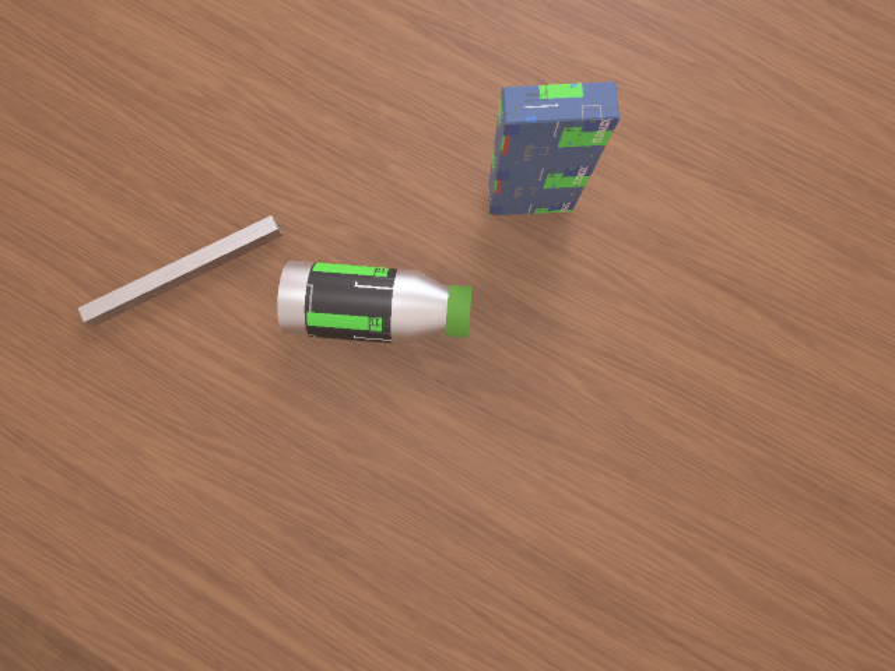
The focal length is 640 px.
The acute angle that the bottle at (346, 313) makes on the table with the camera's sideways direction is 5°.
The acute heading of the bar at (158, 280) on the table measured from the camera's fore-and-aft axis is 65°.
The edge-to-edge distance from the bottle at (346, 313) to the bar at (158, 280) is 0.028 metres.
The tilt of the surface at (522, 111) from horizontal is 0°.
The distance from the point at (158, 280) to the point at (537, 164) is 0.234 metres.
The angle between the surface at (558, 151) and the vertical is 0°.
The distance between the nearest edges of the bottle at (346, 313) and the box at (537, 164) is 0.053 metres.
